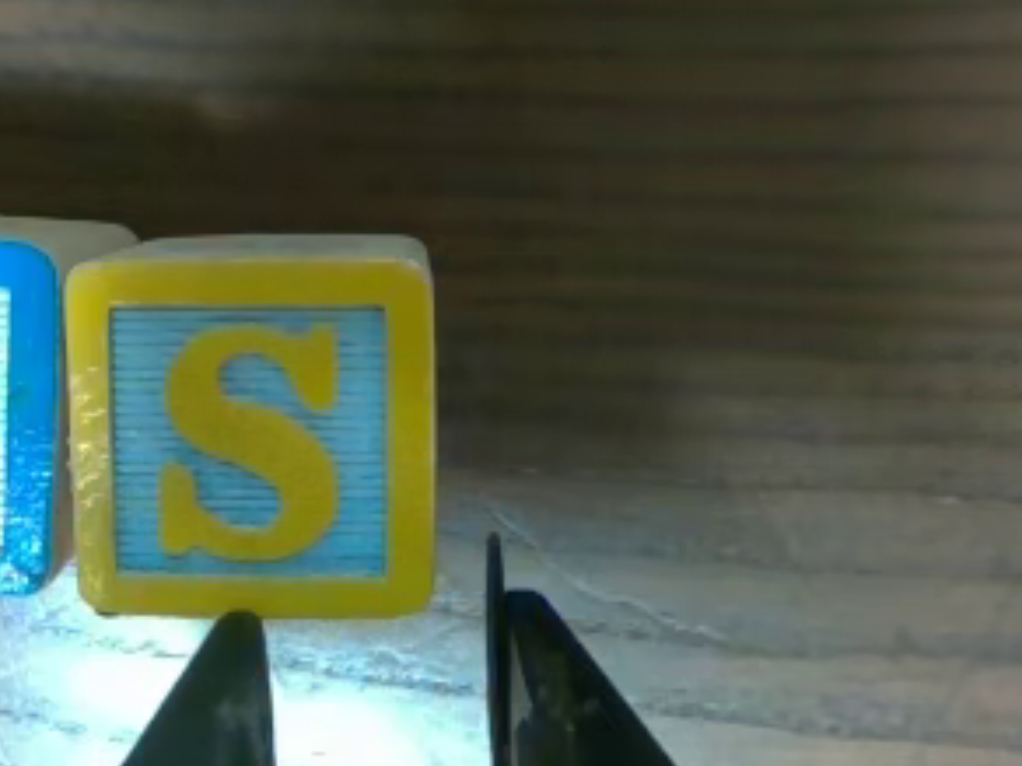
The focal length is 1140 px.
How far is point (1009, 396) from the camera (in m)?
0.12
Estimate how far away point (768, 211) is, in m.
0.12
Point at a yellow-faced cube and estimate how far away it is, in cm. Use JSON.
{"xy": [253, 337], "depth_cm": 9.2}
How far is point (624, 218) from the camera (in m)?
0.12
